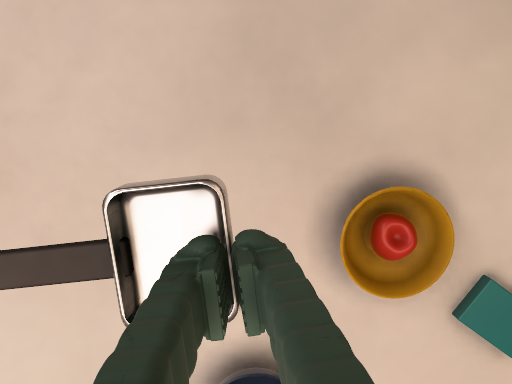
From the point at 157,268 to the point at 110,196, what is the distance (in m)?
0.05

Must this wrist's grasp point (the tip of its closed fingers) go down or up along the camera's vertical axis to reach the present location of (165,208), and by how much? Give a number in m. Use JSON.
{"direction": "up", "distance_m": 0.033}

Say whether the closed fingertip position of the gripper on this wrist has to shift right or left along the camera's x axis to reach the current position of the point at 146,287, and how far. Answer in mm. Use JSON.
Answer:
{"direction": "left", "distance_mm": 47}

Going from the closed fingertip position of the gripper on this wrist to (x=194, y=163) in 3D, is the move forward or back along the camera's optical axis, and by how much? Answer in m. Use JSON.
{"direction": "forward", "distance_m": 0.272}

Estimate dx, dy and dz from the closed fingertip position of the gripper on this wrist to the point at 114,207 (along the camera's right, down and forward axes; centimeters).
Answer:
(-5.9, -3.4, 0.3)

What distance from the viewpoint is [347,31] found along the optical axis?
1.593 ft

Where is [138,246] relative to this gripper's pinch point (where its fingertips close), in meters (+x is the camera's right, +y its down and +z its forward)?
(-0.051, -0.012, 0.015)

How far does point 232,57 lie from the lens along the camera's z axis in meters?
0.48

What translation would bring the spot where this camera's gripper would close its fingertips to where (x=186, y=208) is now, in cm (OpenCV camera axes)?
(-2.4, -3.3, 1.2)

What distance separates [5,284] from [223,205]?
0.401 feet

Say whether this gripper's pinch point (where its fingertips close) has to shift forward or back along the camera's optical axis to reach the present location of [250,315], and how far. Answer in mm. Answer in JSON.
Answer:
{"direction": "back", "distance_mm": 34}

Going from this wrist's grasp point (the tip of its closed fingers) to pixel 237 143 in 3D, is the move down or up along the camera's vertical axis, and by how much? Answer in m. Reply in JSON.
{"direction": "up", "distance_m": 0.094}

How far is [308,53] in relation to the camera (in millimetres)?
488

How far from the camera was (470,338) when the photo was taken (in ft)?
1.80

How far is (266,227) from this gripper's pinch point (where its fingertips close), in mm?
287

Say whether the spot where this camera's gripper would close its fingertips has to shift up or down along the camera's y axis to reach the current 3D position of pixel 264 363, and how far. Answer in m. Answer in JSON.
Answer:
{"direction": "down", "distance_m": 0.161}

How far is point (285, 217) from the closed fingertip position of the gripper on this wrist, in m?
0.29

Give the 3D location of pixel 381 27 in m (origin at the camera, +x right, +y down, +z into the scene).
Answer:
(0.133, -0.174, 0.486)

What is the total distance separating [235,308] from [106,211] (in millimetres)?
79

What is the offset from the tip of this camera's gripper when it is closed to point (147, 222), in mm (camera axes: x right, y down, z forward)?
(-45, -25, 13)
